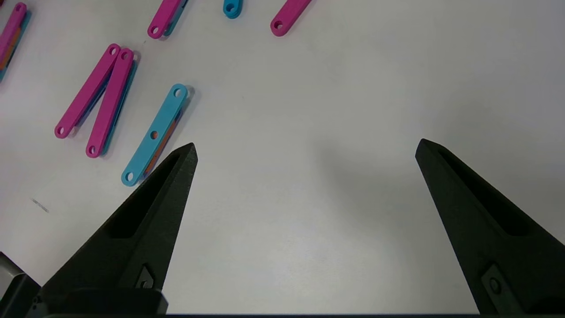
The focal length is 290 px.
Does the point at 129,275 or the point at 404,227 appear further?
the point at 404,227

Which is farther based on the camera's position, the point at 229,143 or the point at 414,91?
the point at 229,143

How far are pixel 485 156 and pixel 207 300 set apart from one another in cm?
26.6

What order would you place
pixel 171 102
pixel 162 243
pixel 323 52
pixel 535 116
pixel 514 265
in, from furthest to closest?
pixel 171 102 → pixel 323 52 → pixel 535 116 → pixel 162 243 → pixel 514 265

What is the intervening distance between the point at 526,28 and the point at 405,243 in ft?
0.646

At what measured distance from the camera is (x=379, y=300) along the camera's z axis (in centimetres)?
22.4

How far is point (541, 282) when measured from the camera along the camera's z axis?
0.064 meters

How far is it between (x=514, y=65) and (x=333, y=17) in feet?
0.515

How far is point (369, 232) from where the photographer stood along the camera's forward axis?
234 millimetres

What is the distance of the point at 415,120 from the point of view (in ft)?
0.787

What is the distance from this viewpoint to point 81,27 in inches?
14.48

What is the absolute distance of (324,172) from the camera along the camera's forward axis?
0.829 feet

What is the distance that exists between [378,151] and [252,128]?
118mm

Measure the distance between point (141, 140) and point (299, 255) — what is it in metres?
0.210

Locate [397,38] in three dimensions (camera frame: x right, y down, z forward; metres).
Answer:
(0.100, -0.111, 0.255)

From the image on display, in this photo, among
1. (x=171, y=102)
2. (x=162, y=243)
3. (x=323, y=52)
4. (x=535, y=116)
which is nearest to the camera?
(x=162, y=243)

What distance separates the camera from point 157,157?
30.3 cm

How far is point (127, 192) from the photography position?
1.013ft

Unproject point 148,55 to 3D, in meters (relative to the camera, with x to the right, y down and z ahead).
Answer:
(-0.157, -0.124, 0.330)

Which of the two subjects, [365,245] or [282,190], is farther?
[282,190]

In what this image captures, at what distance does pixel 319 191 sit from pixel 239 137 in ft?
0.307

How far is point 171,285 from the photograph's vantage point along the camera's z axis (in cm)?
27.5

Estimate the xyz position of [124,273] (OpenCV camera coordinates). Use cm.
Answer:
(-3.8, 2.6, 6.7)
